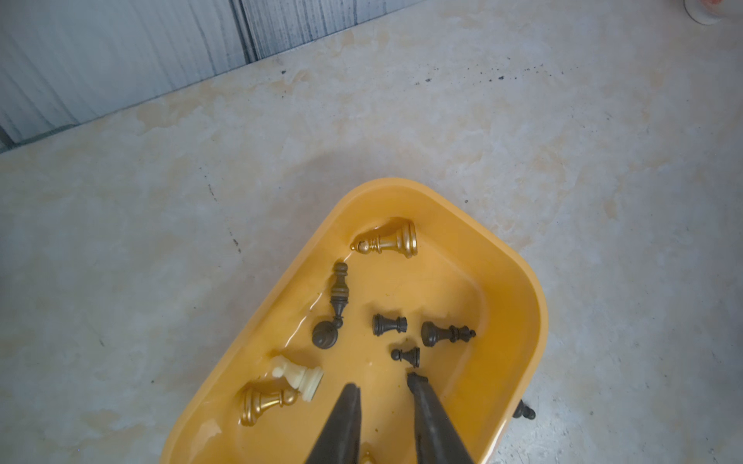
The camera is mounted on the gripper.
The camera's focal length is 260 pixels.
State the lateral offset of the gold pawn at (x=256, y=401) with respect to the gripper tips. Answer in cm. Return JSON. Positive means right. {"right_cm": -9.0}
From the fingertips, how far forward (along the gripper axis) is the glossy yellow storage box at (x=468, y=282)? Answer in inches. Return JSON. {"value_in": 5.1}
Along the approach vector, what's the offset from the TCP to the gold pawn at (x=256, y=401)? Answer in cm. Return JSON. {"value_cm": 6.0}
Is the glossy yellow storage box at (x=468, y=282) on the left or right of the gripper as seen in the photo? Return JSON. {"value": "right"}
